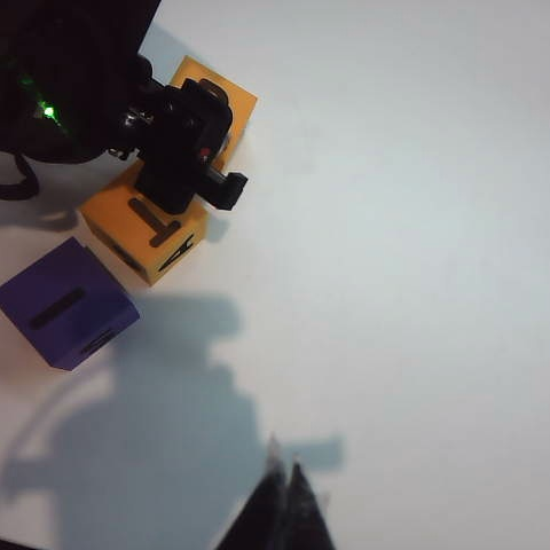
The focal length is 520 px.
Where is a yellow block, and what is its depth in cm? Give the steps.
Pixel: (149, 237)
Edge pixels: (111, 182), (184, 255)
Span in the image = √((184 - 111)² + (255 - 182)²) = 103 px
True span ≈ 6.2 cm
Distance from the camera = focal length · true span / span in the image = 520 · 6.2 / 103 = 31.3 cm
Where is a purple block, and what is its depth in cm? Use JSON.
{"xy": [65, 303], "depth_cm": 28.2}
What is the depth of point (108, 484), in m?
0.312
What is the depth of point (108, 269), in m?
0.339
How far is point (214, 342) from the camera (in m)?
0.347
